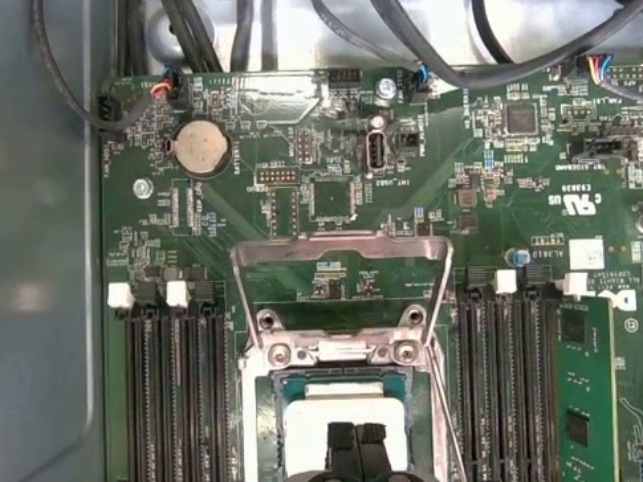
1. Tell me the distance from the viewpoint to point (x=309, y=464).
7.3 inches
2. Tell me the distance from the viewpoint to point (x=410, y=480).
4.4 inches
3. Tell me the distance from the viewpoint to point (x=58, y=253).
6.9 inches
4. Tell me the distance from the viewpoint to point (x=422, y=223).
7.9 inches
